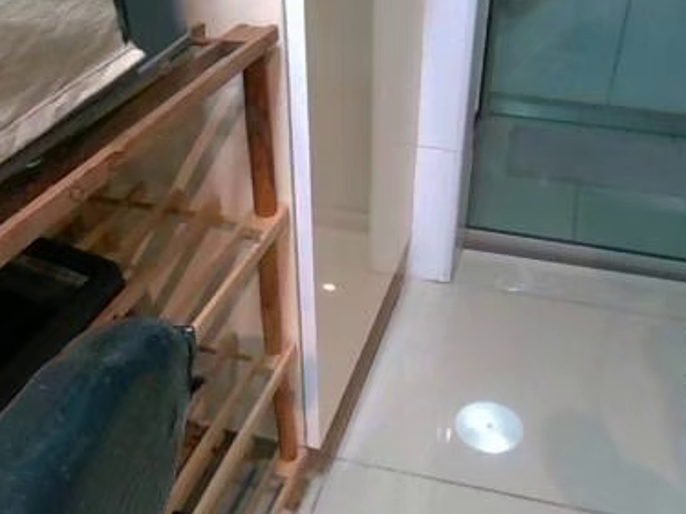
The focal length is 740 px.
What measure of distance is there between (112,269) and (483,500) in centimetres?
59.9

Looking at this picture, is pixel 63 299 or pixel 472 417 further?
pixel 472 417

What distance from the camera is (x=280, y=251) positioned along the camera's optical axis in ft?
2.573

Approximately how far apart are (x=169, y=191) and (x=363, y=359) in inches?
21.10

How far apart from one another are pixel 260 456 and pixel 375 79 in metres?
0.501

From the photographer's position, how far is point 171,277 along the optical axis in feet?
2.290

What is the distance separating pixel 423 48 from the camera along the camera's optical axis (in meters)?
1.163

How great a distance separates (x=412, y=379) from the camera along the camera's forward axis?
3.784 ft

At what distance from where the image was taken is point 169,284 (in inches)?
27.32

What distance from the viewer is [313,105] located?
71.2 cm

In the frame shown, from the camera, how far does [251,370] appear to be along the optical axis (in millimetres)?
821

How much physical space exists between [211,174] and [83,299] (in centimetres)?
20.4

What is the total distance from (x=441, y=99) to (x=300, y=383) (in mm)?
553

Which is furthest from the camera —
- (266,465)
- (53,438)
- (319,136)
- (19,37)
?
(266,465)

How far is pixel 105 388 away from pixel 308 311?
2.496 ft

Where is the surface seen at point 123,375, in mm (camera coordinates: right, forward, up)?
(-23, 78, -12)

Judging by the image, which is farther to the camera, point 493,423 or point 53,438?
point 493,423

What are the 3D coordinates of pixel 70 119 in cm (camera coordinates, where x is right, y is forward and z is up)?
(-15.4, 43.1, 7.8)

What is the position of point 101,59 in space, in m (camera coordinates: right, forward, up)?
(-0.141, 0.447, 0.116)

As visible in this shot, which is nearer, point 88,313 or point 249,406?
point 88,313

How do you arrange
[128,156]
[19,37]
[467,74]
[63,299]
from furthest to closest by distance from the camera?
[467,74] → [63,299] → [128,156] → [19,37]

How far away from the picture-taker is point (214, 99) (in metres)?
0.679

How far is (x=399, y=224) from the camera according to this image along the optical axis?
1.206 metres
